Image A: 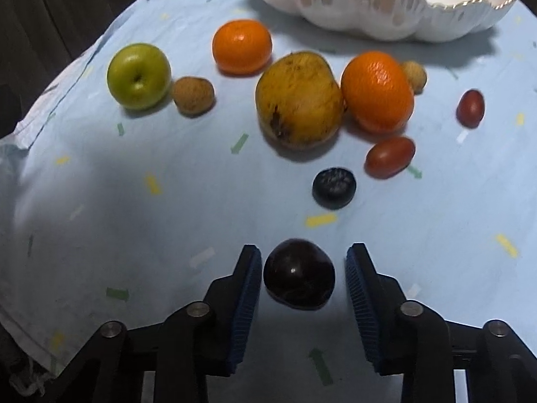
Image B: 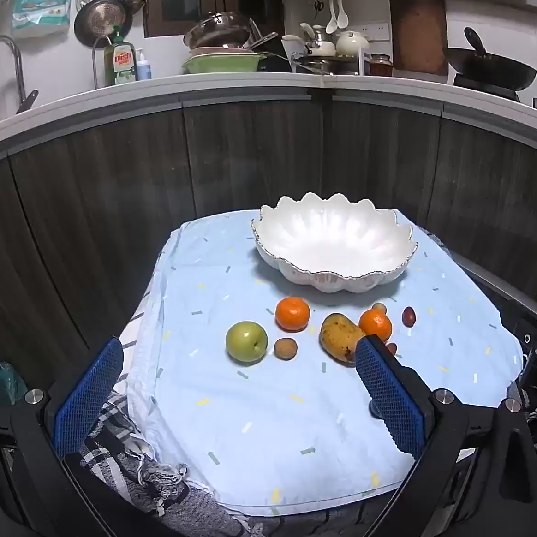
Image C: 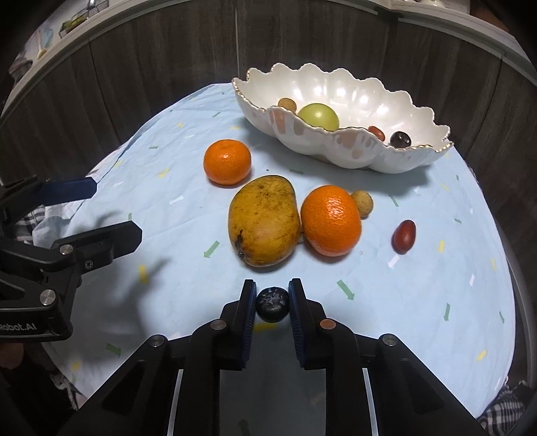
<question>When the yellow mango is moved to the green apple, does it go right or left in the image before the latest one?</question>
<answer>left</answer>
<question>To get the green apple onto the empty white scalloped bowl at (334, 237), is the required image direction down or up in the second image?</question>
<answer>up</answer>
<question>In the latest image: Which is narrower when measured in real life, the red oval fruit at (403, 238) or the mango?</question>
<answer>red oval fruit</answer>
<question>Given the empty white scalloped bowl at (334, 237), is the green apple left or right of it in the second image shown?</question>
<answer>left</answer>
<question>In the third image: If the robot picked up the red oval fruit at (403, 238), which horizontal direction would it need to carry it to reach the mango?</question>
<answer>left</answer>
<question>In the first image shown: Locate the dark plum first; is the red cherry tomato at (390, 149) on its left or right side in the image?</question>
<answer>right</answer>
